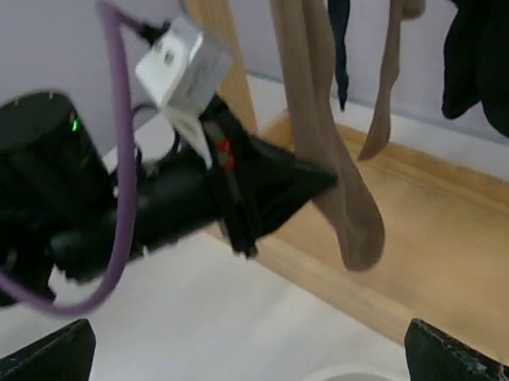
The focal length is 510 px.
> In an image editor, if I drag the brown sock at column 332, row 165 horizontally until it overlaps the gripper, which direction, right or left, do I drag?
left
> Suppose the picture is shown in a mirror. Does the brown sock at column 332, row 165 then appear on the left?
yes
